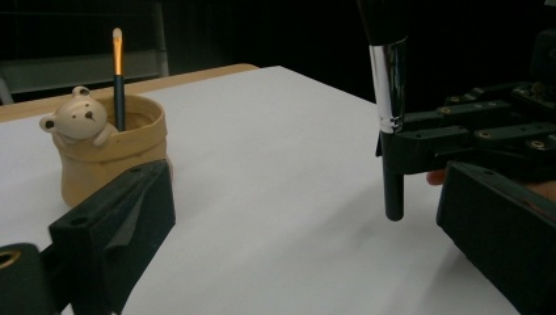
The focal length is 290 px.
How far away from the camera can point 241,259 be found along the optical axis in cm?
21.4

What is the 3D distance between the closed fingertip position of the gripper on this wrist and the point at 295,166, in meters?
0.210

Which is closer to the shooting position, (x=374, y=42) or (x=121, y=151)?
(x=374, y=42)

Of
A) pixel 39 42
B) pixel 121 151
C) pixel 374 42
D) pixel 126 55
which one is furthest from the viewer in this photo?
pixel 126 55

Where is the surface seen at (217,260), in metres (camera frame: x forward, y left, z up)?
(0.211, 0.046, -0.076)

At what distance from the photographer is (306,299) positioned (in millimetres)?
193

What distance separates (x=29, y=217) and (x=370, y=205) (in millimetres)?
293

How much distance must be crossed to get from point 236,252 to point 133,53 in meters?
1.713

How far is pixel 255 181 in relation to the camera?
292 millimetres

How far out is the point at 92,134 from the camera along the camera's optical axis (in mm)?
180

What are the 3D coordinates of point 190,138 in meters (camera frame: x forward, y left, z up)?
(0.344, 0.106, 0.024)

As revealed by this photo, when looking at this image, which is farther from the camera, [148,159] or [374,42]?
[148,159]

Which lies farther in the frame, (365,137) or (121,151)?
(365,137)

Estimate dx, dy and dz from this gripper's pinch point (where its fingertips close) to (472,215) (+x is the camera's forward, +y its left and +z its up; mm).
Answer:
(-42, -40, -7)

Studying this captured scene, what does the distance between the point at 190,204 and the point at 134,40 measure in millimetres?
1639

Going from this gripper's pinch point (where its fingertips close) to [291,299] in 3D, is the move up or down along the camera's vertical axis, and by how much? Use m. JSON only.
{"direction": "down", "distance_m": 0.089}

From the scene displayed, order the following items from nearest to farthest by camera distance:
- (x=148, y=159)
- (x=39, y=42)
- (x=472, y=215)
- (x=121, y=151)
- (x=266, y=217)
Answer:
(x=472, y=215), (x=121, y=151), (x=148, y=159), (x=266, y=217), (x=39, y=42)

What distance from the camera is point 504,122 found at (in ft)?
0.582

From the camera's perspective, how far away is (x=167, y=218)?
8.6 cm

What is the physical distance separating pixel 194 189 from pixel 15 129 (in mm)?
231

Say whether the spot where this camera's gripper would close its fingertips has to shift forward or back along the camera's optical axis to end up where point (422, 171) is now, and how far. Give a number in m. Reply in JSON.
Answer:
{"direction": "forward", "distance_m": 0.037}

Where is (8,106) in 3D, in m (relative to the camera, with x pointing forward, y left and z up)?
(0.393, 0.375, 0.071)

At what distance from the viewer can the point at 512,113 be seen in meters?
0.176

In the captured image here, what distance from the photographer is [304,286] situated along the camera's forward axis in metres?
0.201

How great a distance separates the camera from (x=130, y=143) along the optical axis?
20.2 centimetres

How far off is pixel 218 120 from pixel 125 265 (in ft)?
1.109

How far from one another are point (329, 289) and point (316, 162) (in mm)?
160
